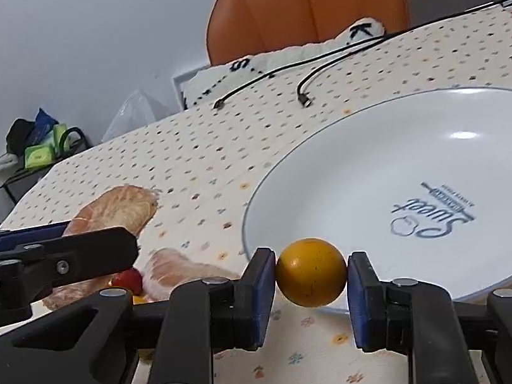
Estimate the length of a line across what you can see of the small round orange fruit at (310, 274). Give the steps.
Physical size ≈ 2.1 cm
Edge pixels: (310, 238), (310, 307)
Apparent size = 307 - 238 = 69 px
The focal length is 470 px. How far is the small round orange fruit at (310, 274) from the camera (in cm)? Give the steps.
Distance = focal length * physical size / apparent size = 470 * 2.1 / 69 = 14.3 cm
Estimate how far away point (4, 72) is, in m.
1.824
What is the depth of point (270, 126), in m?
0.499
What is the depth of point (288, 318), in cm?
24.8
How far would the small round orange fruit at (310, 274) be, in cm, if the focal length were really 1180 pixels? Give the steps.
Distance = focal length * physical size / apparent size = 1180 * 2.1 / 69 = 35.9 cm
